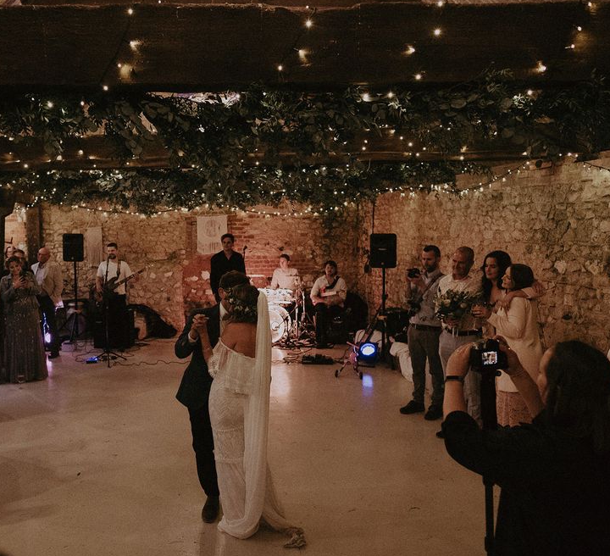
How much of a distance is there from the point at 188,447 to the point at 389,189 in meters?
5.57

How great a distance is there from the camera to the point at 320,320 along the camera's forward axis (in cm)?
986

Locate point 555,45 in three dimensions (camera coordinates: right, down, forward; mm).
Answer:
(1480, -1375, 3382)

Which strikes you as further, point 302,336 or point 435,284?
point 302,336

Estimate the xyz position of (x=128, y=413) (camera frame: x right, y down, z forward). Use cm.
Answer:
(-184, 141, 600)

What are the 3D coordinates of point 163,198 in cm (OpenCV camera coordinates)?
(-225, -126, 914)

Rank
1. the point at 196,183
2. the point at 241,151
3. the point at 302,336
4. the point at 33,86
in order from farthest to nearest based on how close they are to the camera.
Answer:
the point at 302,336
the point at 196,183
the point at 241,151
the point at 33,86

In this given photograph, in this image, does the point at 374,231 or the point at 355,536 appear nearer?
the point at 355,536

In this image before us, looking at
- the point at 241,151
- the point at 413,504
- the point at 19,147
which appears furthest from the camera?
the point at 19,147

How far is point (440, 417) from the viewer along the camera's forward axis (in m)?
5.78

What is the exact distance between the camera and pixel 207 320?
11.3 feet

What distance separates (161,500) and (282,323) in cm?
604

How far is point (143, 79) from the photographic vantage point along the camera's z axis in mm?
3277

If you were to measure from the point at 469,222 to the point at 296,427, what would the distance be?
4.01 metres

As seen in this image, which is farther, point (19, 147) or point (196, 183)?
point (196, 183)

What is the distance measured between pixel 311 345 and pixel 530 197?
472 centimetres

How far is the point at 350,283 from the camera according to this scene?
12.1 m

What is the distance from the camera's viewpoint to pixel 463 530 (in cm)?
351

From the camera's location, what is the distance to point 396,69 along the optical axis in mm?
3371

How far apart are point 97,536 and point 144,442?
164cm

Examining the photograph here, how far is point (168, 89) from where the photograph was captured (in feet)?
11.1

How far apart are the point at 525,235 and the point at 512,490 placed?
18.0ft

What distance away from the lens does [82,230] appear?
38.4ft
